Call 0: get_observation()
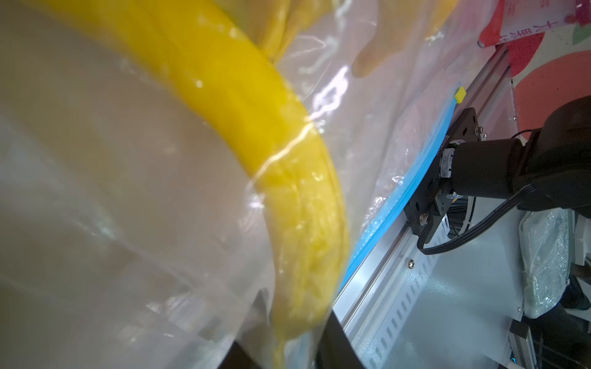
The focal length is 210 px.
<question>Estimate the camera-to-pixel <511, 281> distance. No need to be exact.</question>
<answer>0.46 meters</answer>
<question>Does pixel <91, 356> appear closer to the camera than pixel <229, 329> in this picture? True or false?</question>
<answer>True</answer>
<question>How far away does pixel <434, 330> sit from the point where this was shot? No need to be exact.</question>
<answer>0.28 meters</answer>
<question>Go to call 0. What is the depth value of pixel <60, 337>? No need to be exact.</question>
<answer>0.09 meters</answer>
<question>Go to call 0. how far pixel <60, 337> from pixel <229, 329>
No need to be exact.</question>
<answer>0.08 meters</answer>
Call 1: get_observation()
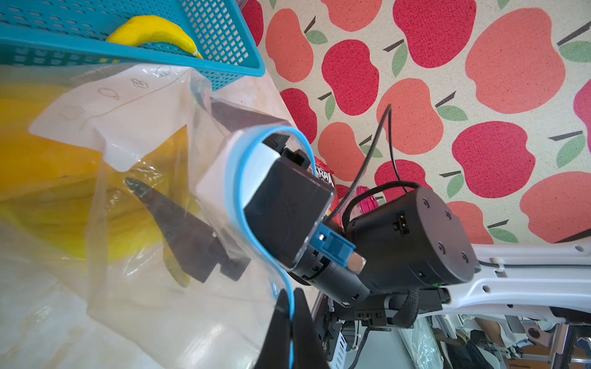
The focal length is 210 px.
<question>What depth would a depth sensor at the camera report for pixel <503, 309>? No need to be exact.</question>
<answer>0.23 meters</answer>
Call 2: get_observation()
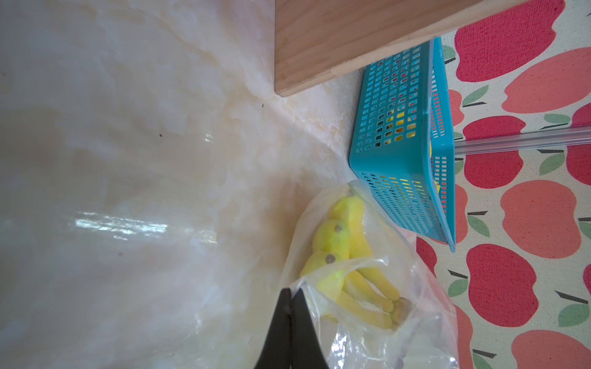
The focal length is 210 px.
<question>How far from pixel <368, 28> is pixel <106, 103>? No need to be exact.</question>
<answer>0.16 meters</answer>
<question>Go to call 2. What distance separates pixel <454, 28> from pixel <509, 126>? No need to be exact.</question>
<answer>0.70 meters</answer>
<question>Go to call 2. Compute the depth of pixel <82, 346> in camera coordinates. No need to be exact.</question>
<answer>0.09 meters</answer>
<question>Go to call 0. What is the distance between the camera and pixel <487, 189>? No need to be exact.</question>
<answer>0.21 meters</answer>
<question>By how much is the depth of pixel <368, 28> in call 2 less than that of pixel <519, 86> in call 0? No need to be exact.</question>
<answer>0.28 meters</answer>
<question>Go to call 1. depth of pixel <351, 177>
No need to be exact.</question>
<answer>0.68 meters</answer>
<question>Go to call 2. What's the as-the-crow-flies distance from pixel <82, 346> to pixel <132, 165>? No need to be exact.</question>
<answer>0.08 meters</answer>
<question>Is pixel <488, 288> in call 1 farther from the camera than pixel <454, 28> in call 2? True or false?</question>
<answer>True</answer>
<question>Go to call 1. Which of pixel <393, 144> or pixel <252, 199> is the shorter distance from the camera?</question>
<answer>Pixel <252, 199></answer>
